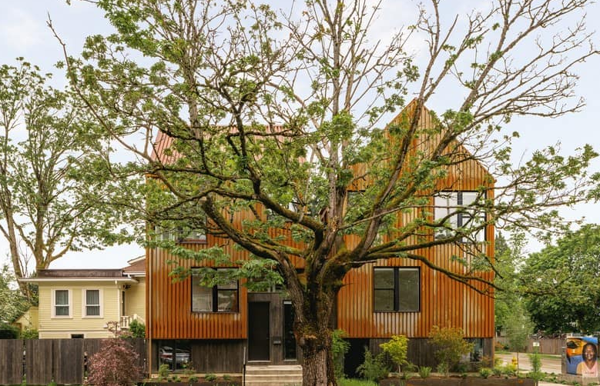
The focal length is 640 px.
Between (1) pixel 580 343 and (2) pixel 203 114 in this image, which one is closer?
(2) pixel 203 114

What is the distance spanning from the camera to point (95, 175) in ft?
44.2

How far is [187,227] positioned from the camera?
54.9 ft

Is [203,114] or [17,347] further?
[17,347]

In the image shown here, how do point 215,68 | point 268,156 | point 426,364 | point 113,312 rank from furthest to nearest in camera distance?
1. point 113,312
2. point 426,364
3. point 268,156
4. point 215,68

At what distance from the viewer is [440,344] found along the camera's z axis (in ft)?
63.9

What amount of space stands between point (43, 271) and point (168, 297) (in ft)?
40.8

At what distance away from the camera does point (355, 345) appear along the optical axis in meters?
21.7

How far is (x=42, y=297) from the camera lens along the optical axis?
3079cm

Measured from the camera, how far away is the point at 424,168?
13319mm

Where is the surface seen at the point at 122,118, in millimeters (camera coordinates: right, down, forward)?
(-3536, -1482, 12721)

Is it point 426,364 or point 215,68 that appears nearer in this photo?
point 215,68

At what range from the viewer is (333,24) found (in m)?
15.3

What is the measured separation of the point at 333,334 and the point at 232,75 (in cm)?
1002

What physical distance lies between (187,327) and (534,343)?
132ft

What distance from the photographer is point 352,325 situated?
21286mm

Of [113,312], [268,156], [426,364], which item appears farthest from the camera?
[113,312]

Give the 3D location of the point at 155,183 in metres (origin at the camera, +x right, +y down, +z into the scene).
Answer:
(-3.42, -0.23, 15.12)

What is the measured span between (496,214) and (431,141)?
784cm

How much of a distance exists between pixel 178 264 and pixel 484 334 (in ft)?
34.4

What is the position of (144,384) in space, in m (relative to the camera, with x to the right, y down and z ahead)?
(-4.35, 5.37, 17.65)

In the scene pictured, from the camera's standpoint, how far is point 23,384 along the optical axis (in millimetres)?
21469

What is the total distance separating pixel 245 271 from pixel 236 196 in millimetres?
4649
